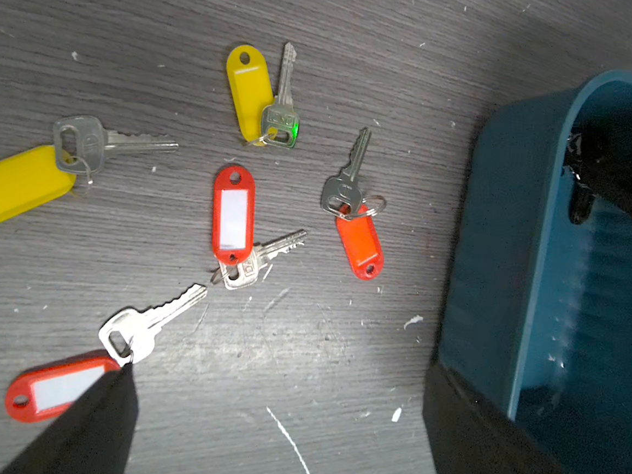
Would moving the red-tagged key at column 236, row 187 rightward in the camera view bring it horizontally closer to the yellow-tagged key at column 10, row 187?
No
In image terms, which way, left or right, should the gripper shift to go from the yellow-tagged key at column 10, row 187 over to the red-tagged key at column 236, row 187?
Right
